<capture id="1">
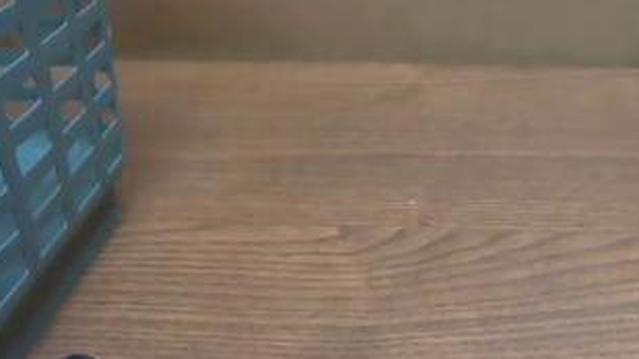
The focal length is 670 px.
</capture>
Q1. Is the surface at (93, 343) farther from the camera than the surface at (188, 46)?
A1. no

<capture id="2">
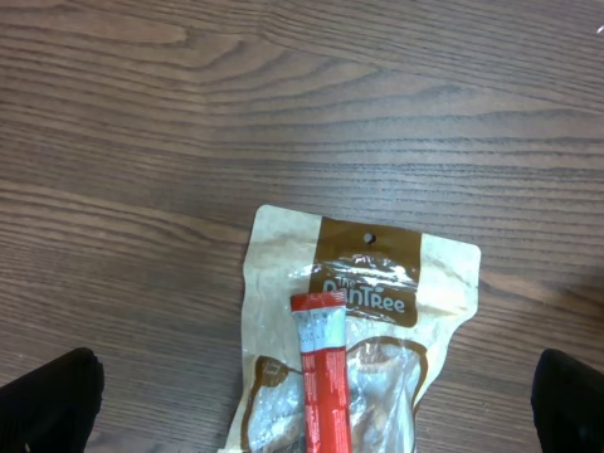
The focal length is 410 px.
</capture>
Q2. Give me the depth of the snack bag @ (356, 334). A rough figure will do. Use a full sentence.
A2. The snack bag @ (356, 334) appears at a camera distance of 10 in.

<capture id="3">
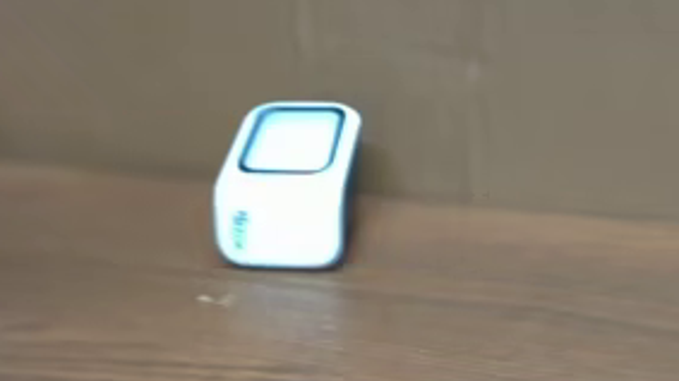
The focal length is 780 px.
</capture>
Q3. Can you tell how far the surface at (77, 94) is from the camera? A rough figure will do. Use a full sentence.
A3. From the viewpoint of this photo, the surface at (77, 94) is 30 in away.

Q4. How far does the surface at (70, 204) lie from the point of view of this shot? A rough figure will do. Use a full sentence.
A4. The camera is separated from the surface at (70, 204) by 28 in.

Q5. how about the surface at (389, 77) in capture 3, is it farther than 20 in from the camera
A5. yes

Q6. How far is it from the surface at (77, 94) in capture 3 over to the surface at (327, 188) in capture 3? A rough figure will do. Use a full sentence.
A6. Going straight from the surface at (77, 94) in capture 3 to the surface at (327, 188) in capture 3 covers 14 in.

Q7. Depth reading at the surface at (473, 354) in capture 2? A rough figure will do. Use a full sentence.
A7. The scene depth at the surface at (473, 354) in capture 2 is 11 in.

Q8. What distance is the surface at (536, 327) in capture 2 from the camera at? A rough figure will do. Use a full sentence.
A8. Relative to the camera, the surface at (536, 327) in capture 2 sits at a depth of 11 in.

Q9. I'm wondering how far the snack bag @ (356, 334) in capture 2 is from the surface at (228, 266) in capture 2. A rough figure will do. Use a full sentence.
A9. Between the surface at (228, 266) in capture 2 and the snack bag @ (356, 334) in capture 2, the distance is 4 in.

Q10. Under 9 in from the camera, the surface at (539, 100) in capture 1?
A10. no

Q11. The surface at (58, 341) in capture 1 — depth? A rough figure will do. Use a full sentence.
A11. The surface at (58, 341) in capture 1 appears at a camera distance of 14 in.

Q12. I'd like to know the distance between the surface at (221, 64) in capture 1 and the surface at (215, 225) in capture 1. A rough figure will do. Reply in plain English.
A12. Straight-line distance, the surface at (221, 64) in capture 1 to the surface at (215, 225) in capture 1: 10 in.

